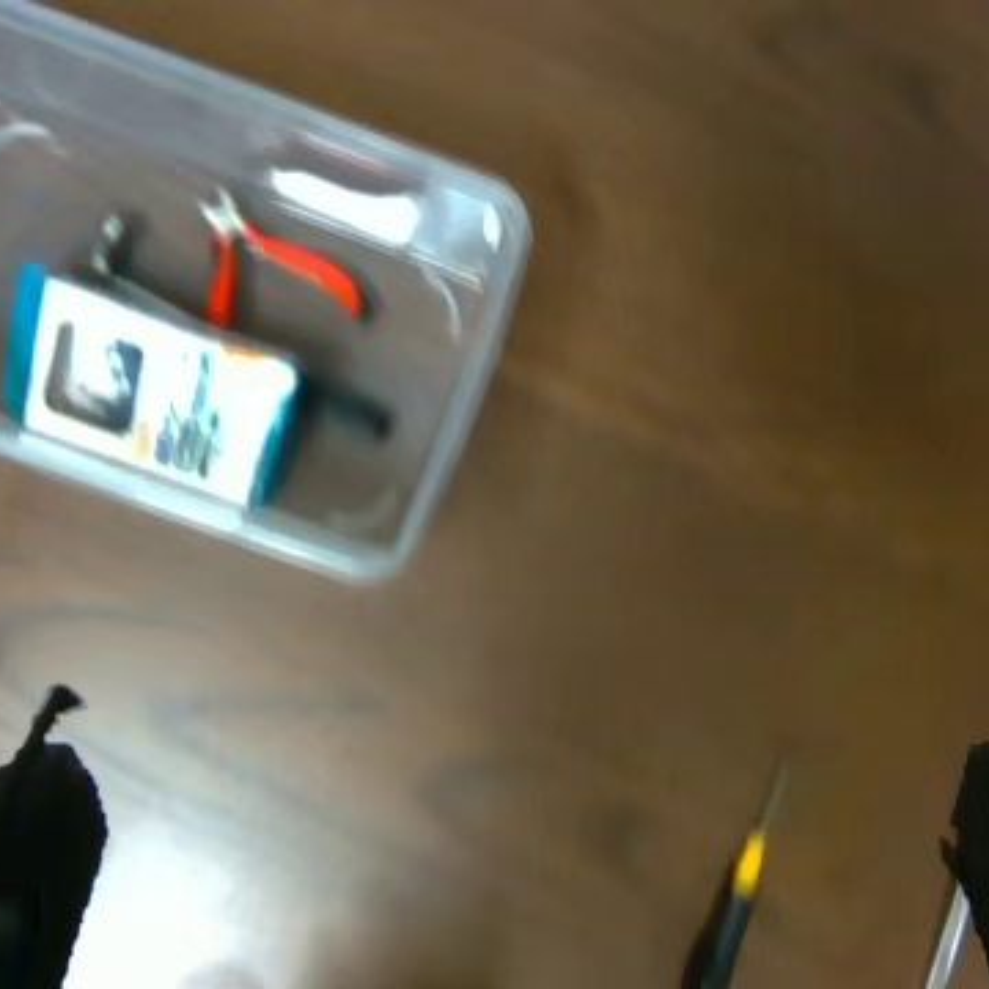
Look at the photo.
In the left-right direction, the screwdriver at (721, 929) is displaced from the claw by 103mm to the right.
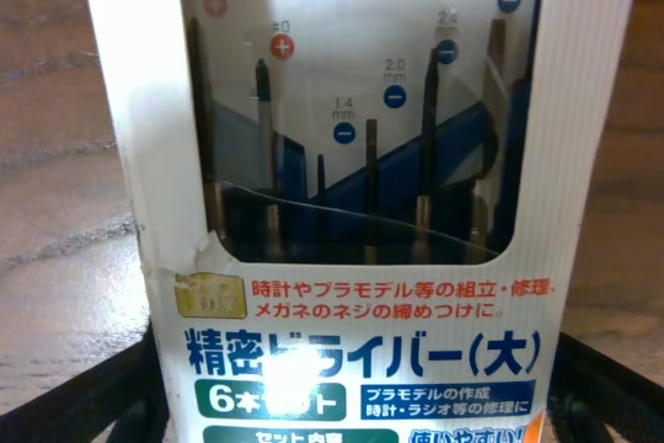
In the left-right direction, the screwdriver at (421, 259) is displaced from the claw by 11mm to the right.
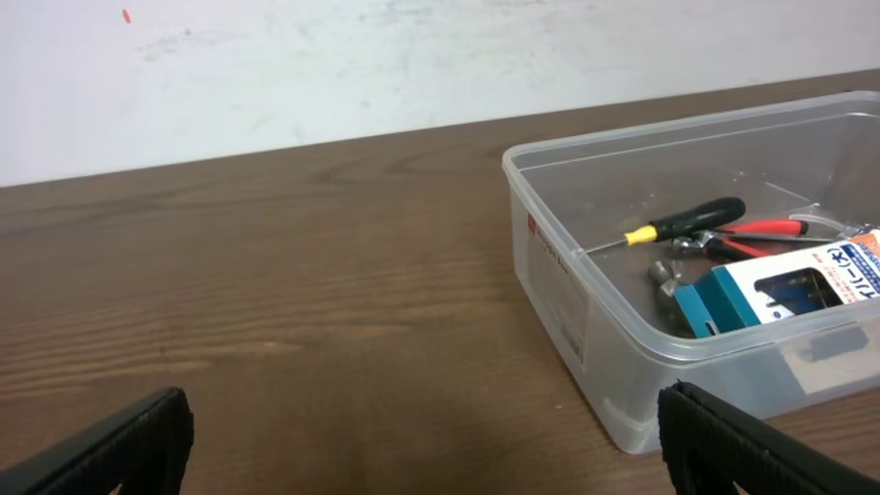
In the left-right direction, the container at (787, 156) is displaced from the claw by 290mm to the right.
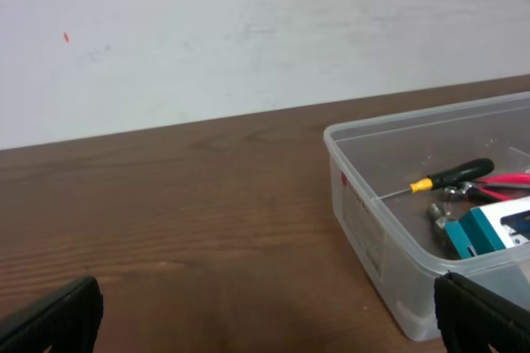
In the left-right direction, the screwdriver at (478, 167) is displaced from the claw by 222mm to the right.
